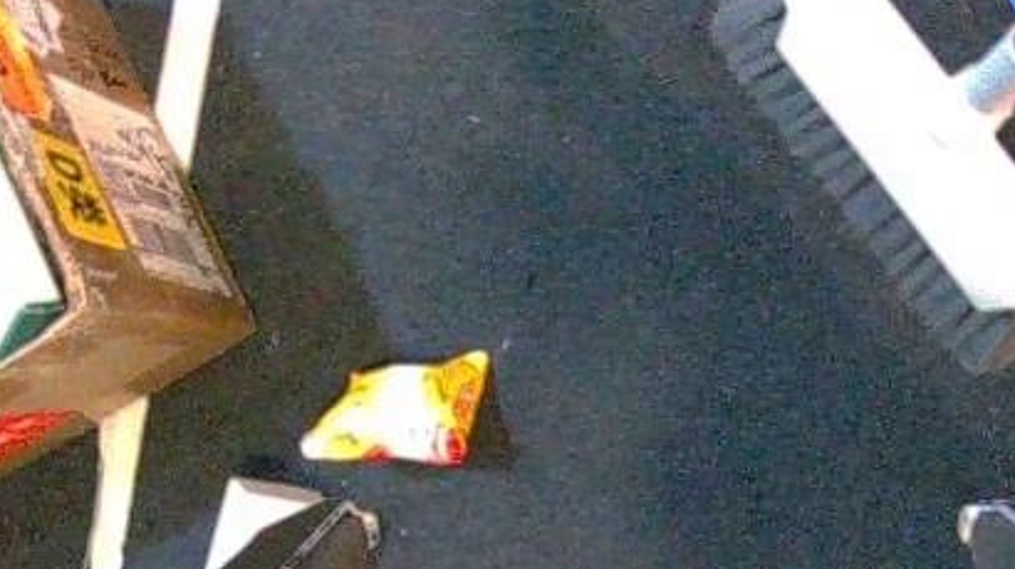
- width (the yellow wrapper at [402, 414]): 6.3 centimeters
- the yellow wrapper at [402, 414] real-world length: 9.9 centimeters
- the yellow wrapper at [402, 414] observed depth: 65.1 centimeters
